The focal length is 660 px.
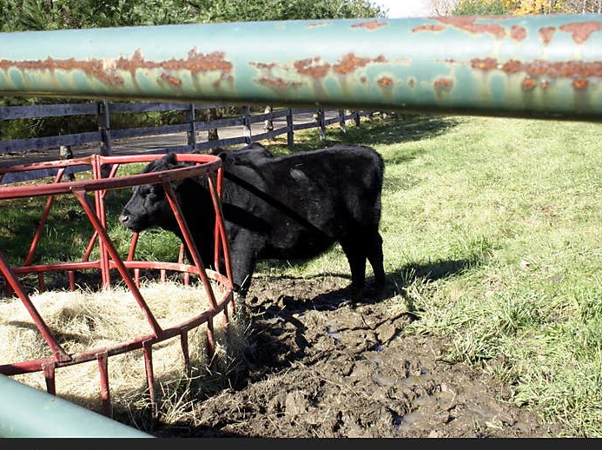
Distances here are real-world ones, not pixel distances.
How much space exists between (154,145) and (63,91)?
16.2 metres

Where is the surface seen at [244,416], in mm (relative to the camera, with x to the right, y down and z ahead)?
(-322, 1091, 3752)

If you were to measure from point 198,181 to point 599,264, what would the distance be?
143 inches

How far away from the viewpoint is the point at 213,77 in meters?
0.65

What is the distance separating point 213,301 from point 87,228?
4394 mm

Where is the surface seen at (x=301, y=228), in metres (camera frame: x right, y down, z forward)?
(0.01, 0.03, 5.72)

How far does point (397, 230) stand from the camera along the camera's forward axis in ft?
26.1

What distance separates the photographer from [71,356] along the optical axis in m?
3.01

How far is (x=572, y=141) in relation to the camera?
16569 mm

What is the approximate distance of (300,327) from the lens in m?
5.10

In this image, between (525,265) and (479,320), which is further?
(525,265)

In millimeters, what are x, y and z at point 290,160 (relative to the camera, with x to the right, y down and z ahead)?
(-95, -587, 5944)

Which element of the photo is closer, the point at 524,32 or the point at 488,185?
the point at 524,32

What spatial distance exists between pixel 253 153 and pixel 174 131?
24.8 feet

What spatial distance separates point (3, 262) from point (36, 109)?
8.11m

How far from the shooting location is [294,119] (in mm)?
28211

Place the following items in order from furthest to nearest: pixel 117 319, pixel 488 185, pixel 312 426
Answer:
pixel 488 185 → pixel 117 319 → pixel 312 426

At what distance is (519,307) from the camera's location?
16.3 ft

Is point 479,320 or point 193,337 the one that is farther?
point 479,320

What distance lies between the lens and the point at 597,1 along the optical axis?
32423 millimetres

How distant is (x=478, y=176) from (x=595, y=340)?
7557mm

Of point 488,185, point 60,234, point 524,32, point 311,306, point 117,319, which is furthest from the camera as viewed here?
point 488,185

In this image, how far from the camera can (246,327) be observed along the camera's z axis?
15.6ft
